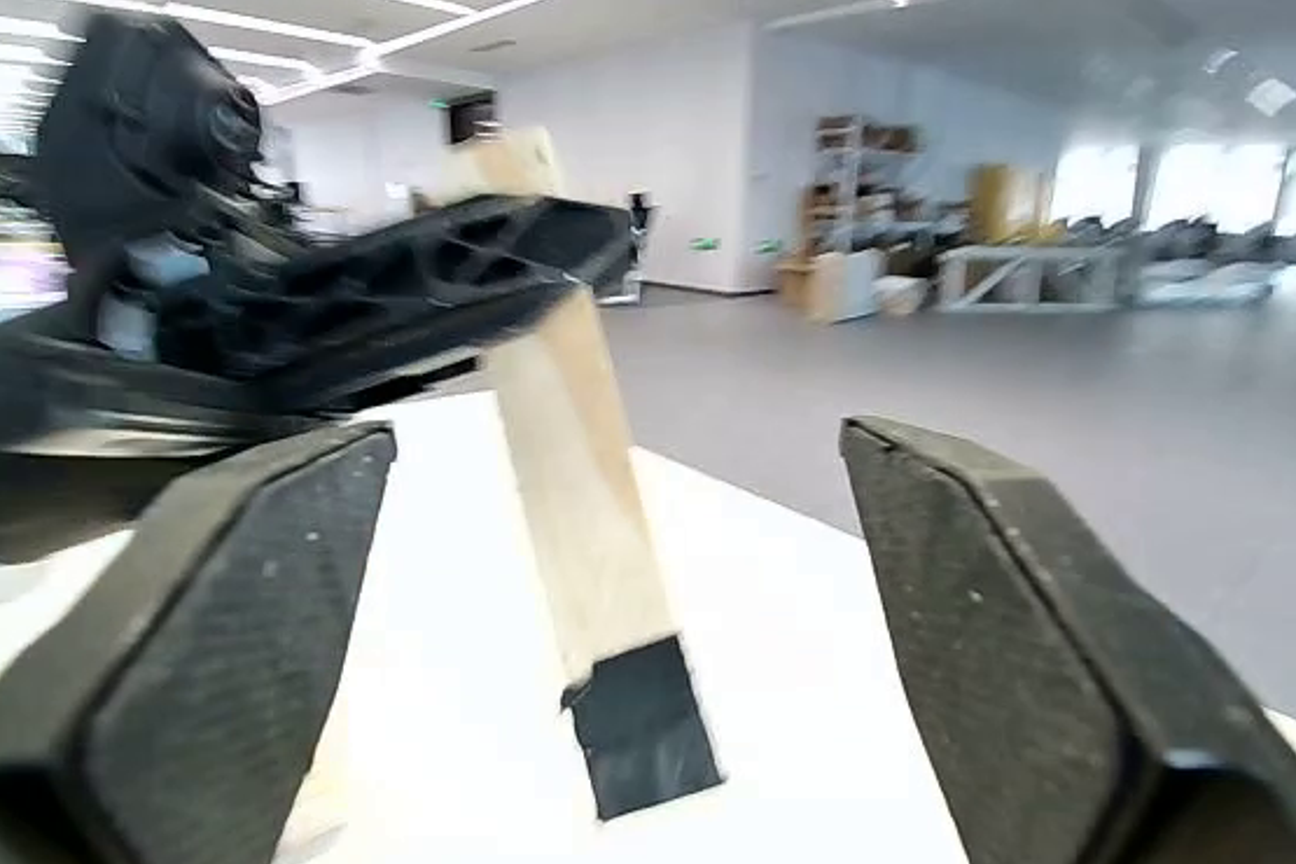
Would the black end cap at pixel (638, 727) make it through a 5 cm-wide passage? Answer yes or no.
Yes
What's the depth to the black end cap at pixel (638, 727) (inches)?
5.7 in
